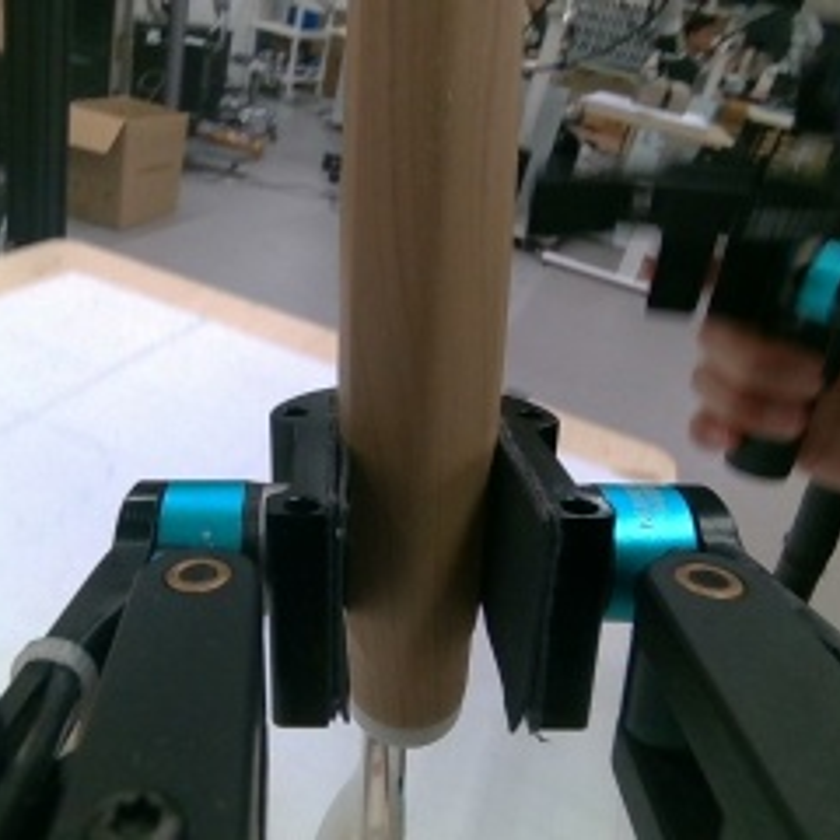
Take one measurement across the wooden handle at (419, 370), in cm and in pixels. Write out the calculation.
Physical size ≈ 1.8 cm
Endpoints: (342, 368), (499, 374)
Apparent size = √((499 - 342)² + (374 - 368)²) = 157 px
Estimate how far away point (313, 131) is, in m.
4.686
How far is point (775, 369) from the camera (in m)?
0.252
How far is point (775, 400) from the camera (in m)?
0.261
